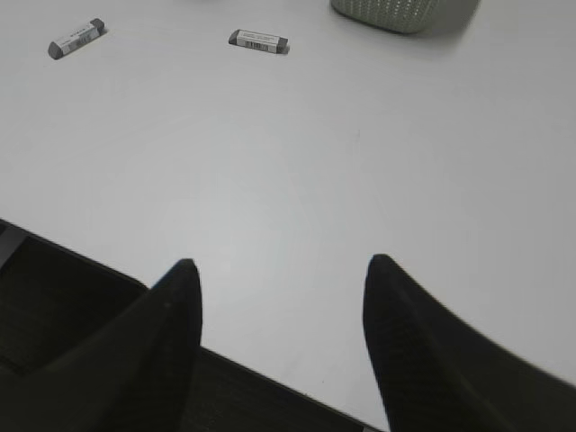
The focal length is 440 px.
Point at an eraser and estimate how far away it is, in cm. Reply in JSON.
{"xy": [67, 44], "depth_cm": 46.4}
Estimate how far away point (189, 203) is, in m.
0.382
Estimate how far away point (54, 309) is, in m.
1.067
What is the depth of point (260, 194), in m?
0.388
